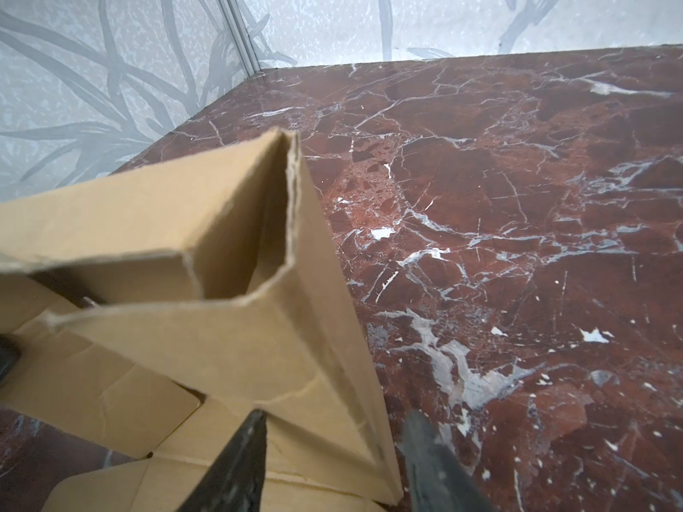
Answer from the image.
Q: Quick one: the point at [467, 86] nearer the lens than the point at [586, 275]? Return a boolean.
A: False
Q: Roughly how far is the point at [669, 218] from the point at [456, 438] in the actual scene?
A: 21.2 centimeters.
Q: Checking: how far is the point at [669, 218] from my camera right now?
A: 21.2 centimeters.
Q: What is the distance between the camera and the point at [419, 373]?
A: 18.3 centimeters.
